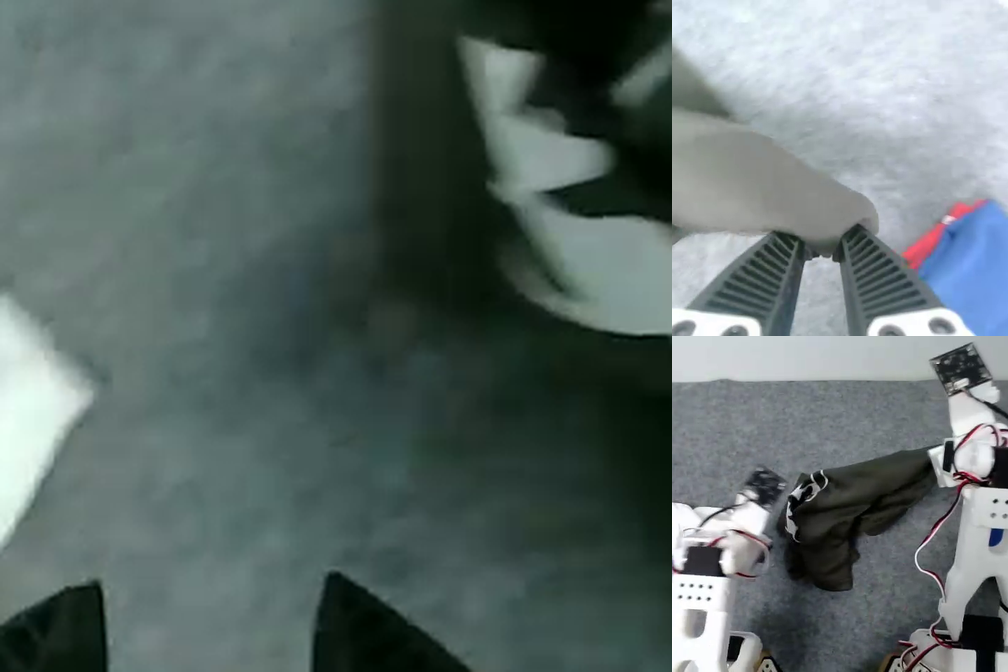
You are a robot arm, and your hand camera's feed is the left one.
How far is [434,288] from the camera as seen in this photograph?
0.690 feet

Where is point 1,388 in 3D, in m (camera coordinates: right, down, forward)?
(-0.065, 0.010, 0.210)

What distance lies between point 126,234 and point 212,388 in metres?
0.036

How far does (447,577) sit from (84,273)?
0.301ft

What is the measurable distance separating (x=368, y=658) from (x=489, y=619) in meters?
0.089

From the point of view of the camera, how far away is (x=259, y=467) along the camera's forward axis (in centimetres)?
21.0

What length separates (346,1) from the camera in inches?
8.68

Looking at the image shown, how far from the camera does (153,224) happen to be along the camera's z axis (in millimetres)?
219

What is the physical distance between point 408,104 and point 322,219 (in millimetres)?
26

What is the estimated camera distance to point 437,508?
204mm

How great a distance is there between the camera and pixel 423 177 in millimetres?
214

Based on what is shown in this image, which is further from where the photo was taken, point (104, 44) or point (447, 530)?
point (104, 44)

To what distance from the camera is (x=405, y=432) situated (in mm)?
207

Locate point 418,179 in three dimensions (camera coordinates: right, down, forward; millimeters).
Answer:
(15, -29, 214)

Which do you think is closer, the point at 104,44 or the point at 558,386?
the point at 558,386

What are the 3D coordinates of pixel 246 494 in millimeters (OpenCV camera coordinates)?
(-17, 30, 209)

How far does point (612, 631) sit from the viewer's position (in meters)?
0.198

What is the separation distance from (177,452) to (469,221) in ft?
0.227

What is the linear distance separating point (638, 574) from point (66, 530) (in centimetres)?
10.6

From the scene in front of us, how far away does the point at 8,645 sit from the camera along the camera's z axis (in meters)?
0.114
